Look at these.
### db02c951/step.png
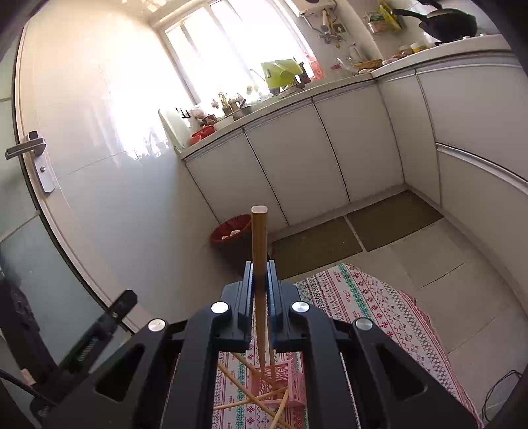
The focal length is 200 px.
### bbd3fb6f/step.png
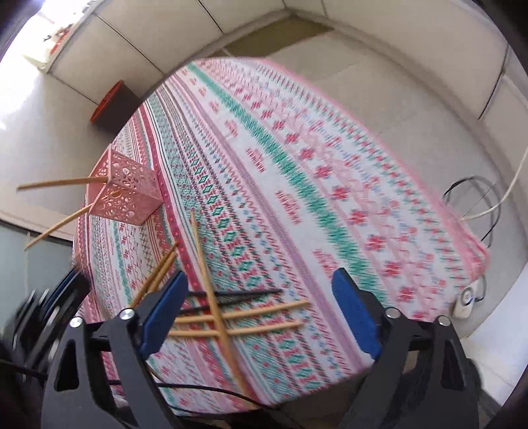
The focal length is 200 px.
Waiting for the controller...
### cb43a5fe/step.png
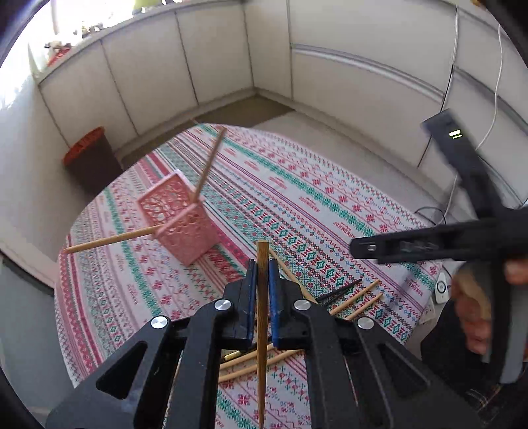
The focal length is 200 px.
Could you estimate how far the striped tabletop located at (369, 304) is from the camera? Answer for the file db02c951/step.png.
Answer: 0.390 m
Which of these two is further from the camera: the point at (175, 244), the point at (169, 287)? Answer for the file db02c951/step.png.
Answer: the point at (175, 244)
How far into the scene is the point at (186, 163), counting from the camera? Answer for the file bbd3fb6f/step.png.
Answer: 0.254 m
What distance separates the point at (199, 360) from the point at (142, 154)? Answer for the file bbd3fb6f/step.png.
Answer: 0.340 m
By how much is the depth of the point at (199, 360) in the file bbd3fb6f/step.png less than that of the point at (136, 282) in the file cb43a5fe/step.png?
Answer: 0.072 m
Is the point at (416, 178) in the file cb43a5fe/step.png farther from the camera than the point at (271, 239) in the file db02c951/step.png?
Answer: nope
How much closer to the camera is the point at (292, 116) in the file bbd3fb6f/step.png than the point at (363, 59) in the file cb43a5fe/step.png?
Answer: 0.312 m
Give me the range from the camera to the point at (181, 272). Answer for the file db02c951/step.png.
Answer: 0.787 m
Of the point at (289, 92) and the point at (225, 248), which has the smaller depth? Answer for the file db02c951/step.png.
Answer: the point at (225, 248)
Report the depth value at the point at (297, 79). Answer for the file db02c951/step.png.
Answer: 1.247 m
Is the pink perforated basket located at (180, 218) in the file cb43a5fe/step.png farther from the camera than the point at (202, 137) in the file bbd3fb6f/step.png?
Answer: nope
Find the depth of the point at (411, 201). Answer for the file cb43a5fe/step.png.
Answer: 0.632 m
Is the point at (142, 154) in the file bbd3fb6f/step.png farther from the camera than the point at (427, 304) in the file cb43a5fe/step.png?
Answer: yep
